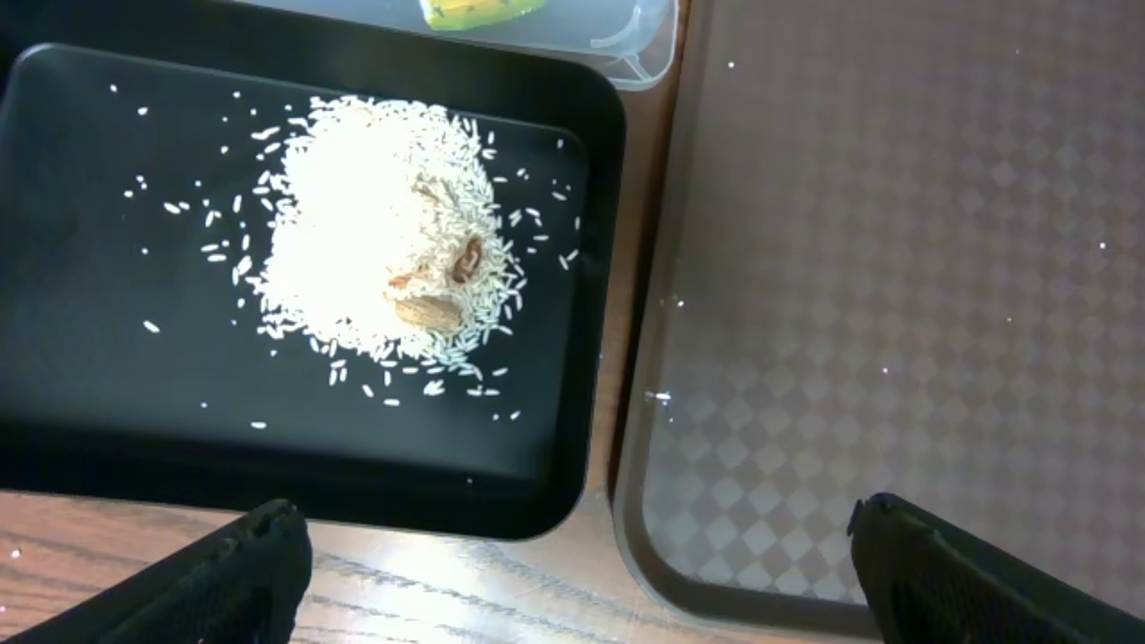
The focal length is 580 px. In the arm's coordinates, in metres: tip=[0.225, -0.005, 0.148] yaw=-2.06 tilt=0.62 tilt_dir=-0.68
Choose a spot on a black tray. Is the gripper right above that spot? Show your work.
Black tray: pixel (419, 466)
Spot straight below the gripper: (526, 456)
Gap right in the picture ≈ -0.045 m
Gap up in the picture ≈ -0.005 m
Picture right, in the arm's axes = (cos(yaw), sin(yaw)) = (cos(-2.06), sin(-2.06)) = (-0.470, -0.883)
Picture up, in the arm's axes = (-sin(yaw), cos(yaw)) = (0.883, -0.470)
Move = gap right * picture right + gap up * picture up = -0.045 * (-0.470, -0.883) + (-0.005) * (0.883, -0.470) = (0.017, 0.042) m
Goal = tip + move = (0.225, -0.005) + (0.017, 0.042) = (0.242, 0.037) m
Distance to move = sqrt(0.017^2 + 0.042^2) = 0.045 m
Lined up (within 0.02 m)? 0.045 >= 0.02, so no
